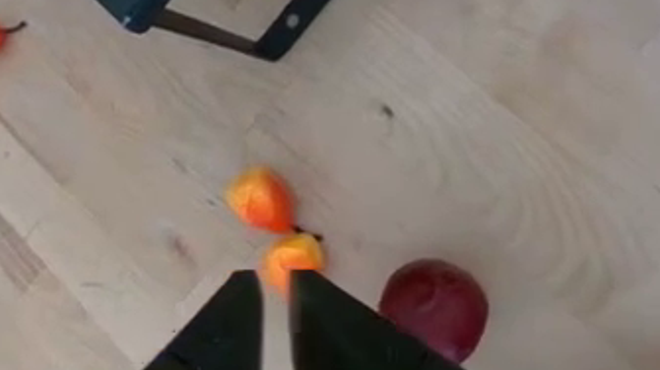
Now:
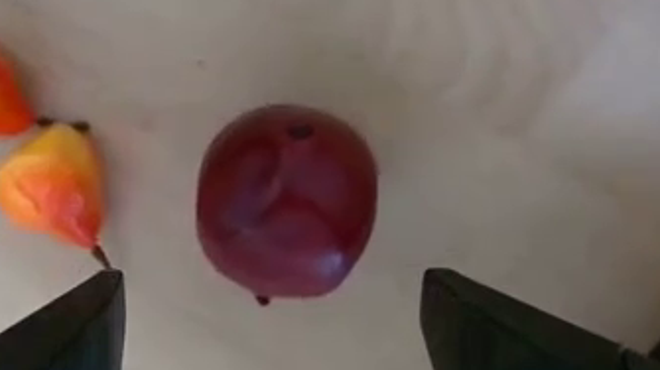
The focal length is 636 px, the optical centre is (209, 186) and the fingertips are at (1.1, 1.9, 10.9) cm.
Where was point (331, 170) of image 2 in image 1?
[462, 306]
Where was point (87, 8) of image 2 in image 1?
[341, 174]
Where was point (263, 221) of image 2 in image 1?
[418, 321]
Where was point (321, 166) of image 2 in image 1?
[457, 303]
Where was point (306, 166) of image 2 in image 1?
[448, 300]
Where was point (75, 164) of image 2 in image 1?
[315, 260]
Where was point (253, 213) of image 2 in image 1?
[413, 316]
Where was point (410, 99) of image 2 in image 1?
[521, 276]
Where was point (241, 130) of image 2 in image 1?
[416, 269]
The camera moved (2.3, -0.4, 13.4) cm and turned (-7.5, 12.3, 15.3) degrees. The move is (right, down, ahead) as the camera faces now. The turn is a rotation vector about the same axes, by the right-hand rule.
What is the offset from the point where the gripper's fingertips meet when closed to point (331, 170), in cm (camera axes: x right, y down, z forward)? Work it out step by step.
Same point in image 1: (462, 306)
Lens distortion: small
Corrected for the turn = (462, 306) rotated by (7.5, -12.3, -15.3) degrees = (324, 169)
Parallax in x = 324 - 331 = -7 px, too small to triangulate
Depth ≈ 14.2 cm
Right of the camera = (x - centre x) × depth / focal length = (331 - 209) × 14.2 / 636 = 2.7 cm
Down from the camera = (y - centre y) × depth / focal length = (170 - 186) × 14.2 / 636 = -0.4 cm
Offset = (right, down, depth) - fingertips = (2.7, -0.4, 14.2) - (1.1, 1.9, 10.9) = (1.6, -2.3, 3.3) cm
Is that point where the fingertips would close? no
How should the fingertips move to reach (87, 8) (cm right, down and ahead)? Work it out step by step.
Same point in image 1: (341, 174)
Lens distortion: small
Corrected for the turn = (341, 174) rotated by (7.5, -12.3, -15.3) degrees = (186, 75)
Parallax in x = 186 - 87 = 99 px
Pixels from centre = 186 - 209 = -23 px
Depth = (focal length × move right - pixels from centre × move ahead) / parallax = (636 × 2.3 - (-23) × 13.4) / 99 = (1462.8 - (-308.2)) / 99 = 1771 / 99 = 17.9 cm
Right of the camera = (x - centre x) × depth / focal length = (87 - 209) × 17.9 / 636 = -3.4 cm
Down from the camera = (y - centre y) × depth / focal length = (8 - 186) × 17.9 / 636 = -5.0 cm
Offset = (right, down, depth) - fingertips = (-3.4, -5.0, 17.9) - (1.1, 1.9, 10.9) = (-4.5, -6.9, 7.0) cm
Is that point where the fingertips would close? no
